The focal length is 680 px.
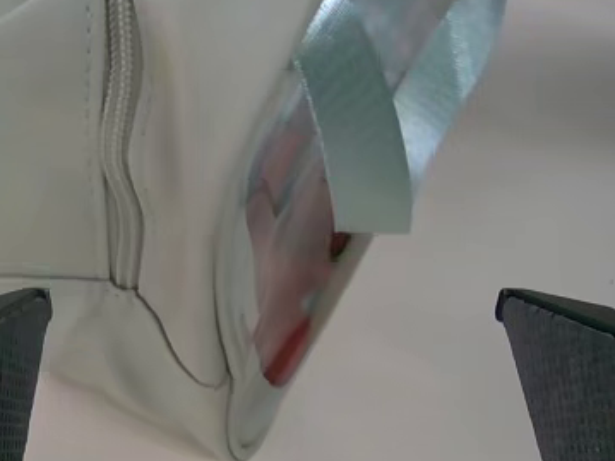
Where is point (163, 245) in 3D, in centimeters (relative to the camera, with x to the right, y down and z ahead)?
(-3.3, 0.4, 15.1)

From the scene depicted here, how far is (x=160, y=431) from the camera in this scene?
0.708 feet

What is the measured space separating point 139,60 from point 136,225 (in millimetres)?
38

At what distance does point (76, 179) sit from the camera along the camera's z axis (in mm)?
155

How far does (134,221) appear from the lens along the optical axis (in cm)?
15.4

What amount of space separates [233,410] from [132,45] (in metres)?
0.105

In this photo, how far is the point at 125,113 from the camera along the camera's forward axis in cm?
14.3

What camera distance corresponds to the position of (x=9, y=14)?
136mm

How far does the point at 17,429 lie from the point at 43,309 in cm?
2.0

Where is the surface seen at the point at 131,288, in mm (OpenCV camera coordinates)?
(-43, 14, 162)

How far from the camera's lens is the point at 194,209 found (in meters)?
0.140

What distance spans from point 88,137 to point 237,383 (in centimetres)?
7.6

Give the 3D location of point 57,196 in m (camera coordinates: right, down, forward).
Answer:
(-0.060, -0.008, 0.156)

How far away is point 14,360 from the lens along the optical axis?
8.3cm

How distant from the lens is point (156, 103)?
0.450 feet

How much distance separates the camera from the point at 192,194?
139 millimetres

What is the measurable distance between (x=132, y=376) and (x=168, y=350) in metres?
0.027
